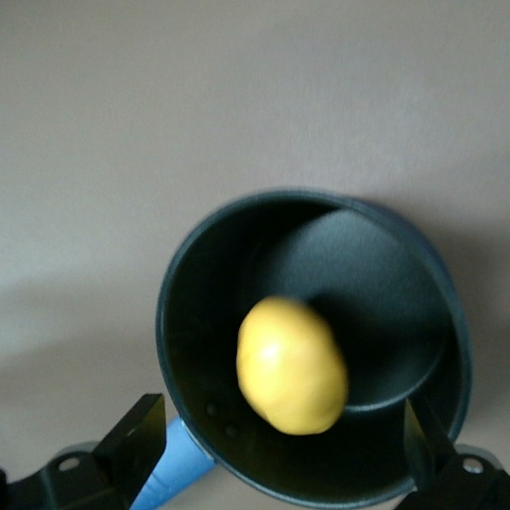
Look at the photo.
1. Lateral shift needed to align the end effector with the pot @ x=174, y=308 (centimetres)?
Left: 7.6 centimeters.
2. What's the approach distance from the fingertips to the pot @ x=174, y=308 (centimetres)?
9.4 centimeters.
3. What is the fingertip distance to the potato @ x=293, y=366 (centimetres)?
7.2 centimeters.
4. I'd like to know the vertical offset, gripper frame, from my fingers' line to the pot @ x=174, y=308. (Unit: centimetres)
Up: 1.7 centimeters.
